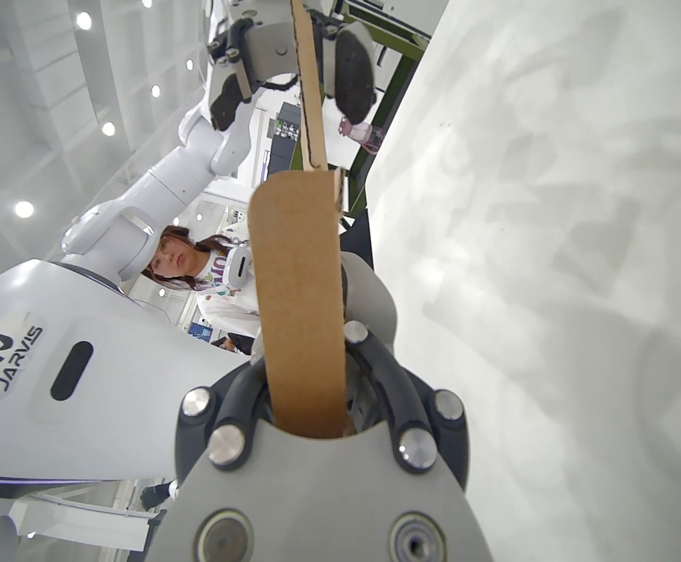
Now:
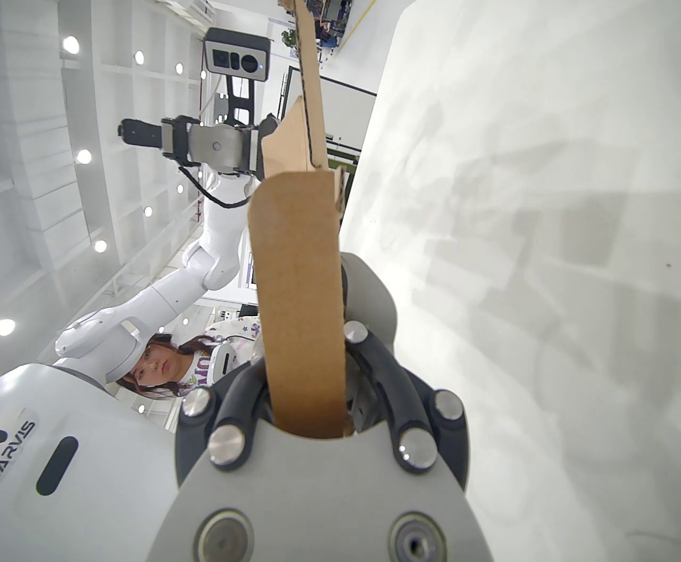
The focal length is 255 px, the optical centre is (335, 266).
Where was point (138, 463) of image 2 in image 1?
[157, 367]
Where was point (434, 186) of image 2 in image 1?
[574, 82]
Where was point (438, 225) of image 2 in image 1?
[568, 145]
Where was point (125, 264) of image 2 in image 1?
[136, 151]
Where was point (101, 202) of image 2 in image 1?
[105, 77]
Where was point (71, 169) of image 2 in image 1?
[71, 36]
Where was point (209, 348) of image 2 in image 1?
[226, 249]
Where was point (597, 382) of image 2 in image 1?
out of view
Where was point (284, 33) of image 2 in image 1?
out of view
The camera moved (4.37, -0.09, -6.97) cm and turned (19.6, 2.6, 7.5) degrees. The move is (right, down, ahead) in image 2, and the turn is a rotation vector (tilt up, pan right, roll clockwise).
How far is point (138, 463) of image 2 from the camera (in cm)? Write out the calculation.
In image 1: (157, 367)
Lens distortion: too large to triangulate
Depth ≈ 33.2 cm
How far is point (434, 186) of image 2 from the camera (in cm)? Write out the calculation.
In image 1: (574, 82)
Lens distortion: too large to triangulate
Depth ≈ 29.0 cm
